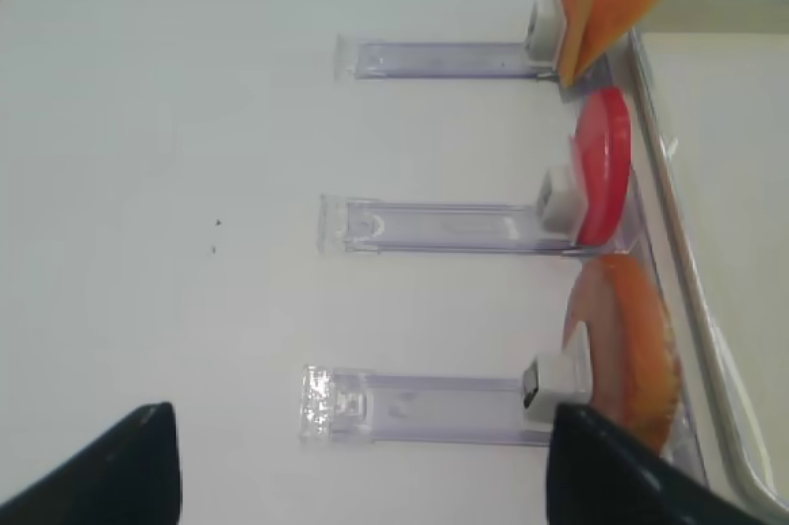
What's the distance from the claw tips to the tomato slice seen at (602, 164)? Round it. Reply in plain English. The tomato slice seen at (602, 164) sits 25 cm from the gripper's fingertips.
